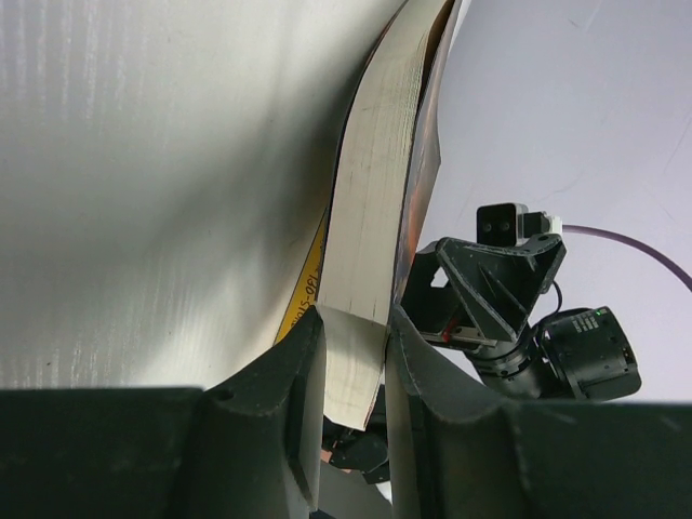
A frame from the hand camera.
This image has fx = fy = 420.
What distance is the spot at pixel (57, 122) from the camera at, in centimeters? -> 6.1 cm
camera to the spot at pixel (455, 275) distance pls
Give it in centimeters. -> 25.8 cm
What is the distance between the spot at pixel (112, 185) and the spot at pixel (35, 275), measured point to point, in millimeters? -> 20 mm
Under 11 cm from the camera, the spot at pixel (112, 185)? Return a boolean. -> true
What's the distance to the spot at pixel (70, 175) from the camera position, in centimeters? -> 6.7 cm
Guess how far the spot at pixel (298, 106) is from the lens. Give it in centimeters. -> 14.6 cm
